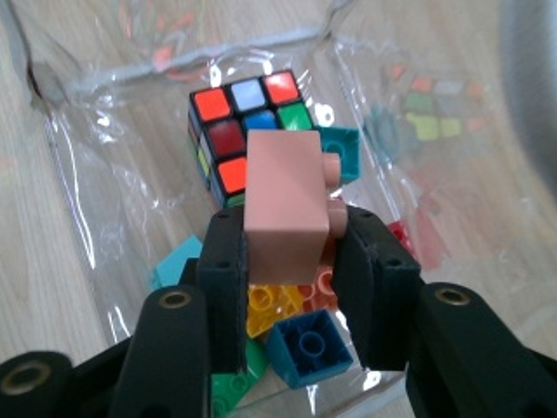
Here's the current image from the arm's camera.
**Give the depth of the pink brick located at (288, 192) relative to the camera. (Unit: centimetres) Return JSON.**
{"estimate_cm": 9.0}

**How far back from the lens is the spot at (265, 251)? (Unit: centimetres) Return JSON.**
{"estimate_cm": 9.0}

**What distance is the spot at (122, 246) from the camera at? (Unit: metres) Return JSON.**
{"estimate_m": 0.216}

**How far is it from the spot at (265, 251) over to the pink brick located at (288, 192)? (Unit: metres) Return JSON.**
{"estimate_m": 0.015}

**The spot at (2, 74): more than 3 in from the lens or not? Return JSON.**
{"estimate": true}

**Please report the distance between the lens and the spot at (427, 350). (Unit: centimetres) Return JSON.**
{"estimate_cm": 6.8}

